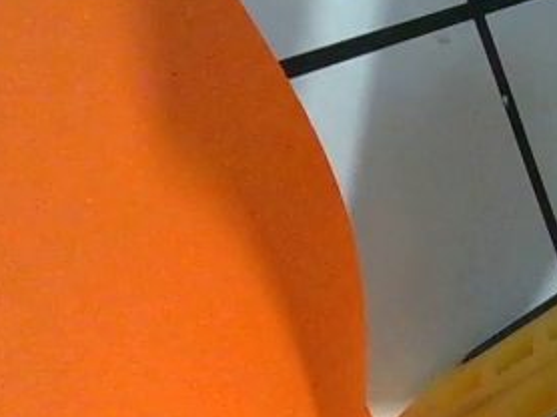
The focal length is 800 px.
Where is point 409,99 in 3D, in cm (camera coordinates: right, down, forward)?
(2.8, -2.3, 17.1)

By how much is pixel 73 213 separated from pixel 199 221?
0.022 metres

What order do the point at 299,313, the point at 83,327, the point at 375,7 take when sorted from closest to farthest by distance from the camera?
the point at 83,327, the point at 299,313, the point at 375,7

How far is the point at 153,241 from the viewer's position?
136 millimetres

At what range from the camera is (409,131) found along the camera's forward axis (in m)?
0.170

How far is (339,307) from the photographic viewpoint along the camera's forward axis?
6.06 inches

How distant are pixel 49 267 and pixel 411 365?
7.6cm

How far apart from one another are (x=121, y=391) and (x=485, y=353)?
0.066 m

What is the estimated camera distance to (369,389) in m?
0.155

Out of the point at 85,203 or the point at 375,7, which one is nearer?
the point at 85,203

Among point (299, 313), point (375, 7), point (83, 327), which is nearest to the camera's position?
point (83, 327)

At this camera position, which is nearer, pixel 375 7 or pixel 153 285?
pixel 153 285

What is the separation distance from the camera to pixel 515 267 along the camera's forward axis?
0.592 ft

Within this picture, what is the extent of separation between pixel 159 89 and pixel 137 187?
0.058ft

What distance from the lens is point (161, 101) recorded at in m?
0.140

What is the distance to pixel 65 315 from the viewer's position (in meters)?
0.127

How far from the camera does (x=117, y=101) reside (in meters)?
0.136

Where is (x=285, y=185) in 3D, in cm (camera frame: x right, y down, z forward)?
(0.2, -0.4, 15.2)

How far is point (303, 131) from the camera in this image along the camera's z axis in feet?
0.510

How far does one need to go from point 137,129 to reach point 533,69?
0.344 feet

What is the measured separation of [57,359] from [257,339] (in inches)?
1.41

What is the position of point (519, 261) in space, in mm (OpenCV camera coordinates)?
(56, 12, 181)

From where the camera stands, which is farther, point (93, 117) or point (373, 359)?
point (373, 359)
